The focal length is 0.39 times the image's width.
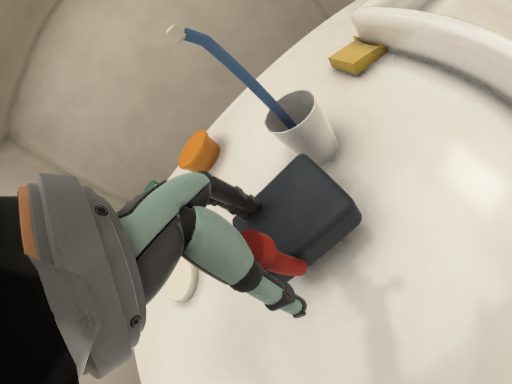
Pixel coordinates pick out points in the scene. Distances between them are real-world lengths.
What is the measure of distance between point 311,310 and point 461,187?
0.212 meters

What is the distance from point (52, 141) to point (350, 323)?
8.870 feet

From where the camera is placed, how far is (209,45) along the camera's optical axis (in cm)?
13.8

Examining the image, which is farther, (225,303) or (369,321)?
(225,303)

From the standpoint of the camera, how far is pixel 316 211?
153 millimetres

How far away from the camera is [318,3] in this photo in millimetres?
1438

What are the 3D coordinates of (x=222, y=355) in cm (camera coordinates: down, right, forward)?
(24.4, -5.0, 22.1)

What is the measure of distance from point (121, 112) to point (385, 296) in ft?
7.333

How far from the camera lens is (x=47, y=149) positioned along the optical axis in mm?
1300

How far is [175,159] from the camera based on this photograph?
214.7 centimetres

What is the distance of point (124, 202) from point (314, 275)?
2631 millimetres

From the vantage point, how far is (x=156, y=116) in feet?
5.744

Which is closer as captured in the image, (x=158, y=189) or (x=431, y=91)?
(x=158, y=189)

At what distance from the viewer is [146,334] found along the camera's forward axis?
0.361 meters

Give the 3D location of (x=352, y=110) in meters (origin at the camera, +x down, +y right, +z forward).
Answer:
(-0.123, 0.146, 0.256)

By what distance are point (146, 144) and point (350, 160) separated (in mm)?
2170

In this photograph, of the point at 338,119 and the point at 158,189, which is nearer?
the point at 158,189

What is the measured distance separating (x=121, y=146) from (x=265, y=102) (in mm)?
2190

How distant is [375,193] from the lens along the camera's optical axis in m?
0.194

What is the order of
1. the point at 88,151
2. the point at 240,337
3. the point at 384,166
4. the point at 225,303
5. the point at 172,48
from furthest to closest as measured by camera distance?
the point at 88,151 > the point at 172,48 > the point at 225,303 > the point at 240,337 > the point at 384,166

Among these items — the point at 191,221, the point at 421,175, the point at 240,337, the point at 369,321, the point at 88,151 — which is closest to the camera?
the point at 191,221

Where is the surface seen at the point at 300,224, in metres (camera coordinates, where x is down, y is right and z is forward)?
(0.027, 0.037, 0.158)

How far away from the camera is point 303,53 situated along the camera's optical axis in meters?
0.416
